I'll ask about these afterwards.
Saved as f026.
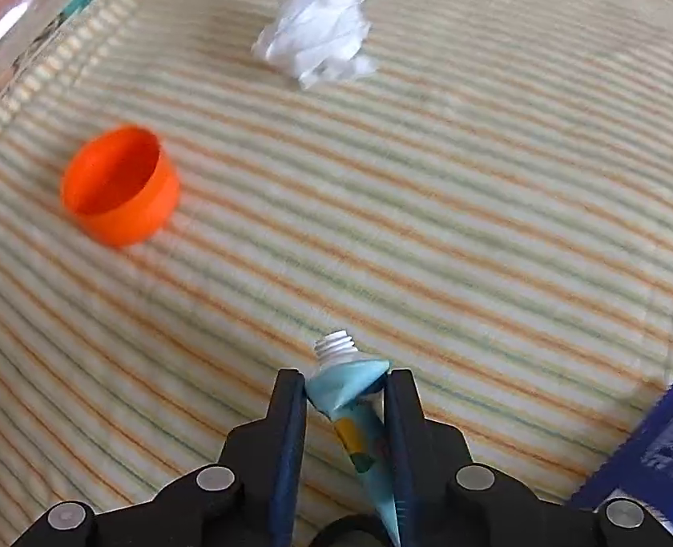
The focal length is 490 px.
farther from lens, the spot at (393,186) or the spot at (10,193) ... The spot at (10,193).
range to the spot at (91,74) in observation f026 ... 239 millimetres.
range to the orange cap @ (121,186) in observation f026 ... 190 millimetres.
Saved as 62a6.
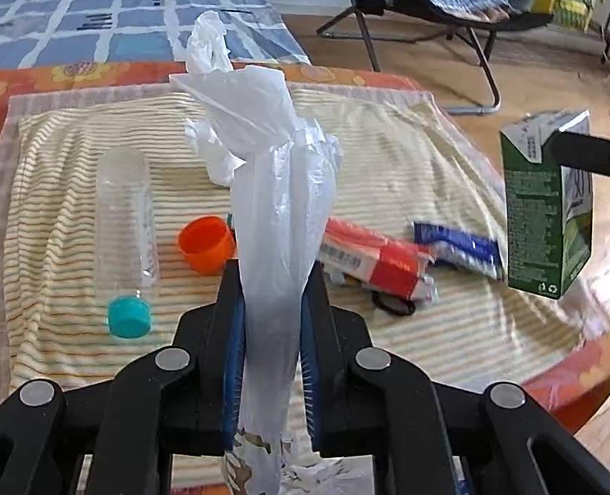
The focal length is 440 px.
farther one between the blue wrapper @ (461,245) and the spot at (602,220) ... The spot at (602,220).
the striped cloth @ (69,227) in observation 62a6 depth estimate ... 367 millimetres.
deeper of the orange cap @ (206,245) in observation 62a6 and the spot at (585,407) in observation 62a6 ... The spot at (585,407) in observation 62a6.
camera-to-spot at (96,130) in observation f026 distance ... 215 millimetres.
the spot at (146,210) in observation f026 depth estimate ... 173 millimetres.
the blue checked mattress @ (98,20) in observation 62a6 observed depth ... 804 millimetres.
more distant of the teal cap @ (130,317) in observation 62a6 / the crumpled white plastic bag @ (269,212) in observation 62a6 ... The teal cap.
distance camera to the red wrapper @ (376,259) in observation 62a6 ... 352 millimetres.
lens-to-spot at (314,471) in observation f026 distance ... 137 millimetres.
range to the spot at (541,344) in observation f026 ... 146 millimetres.
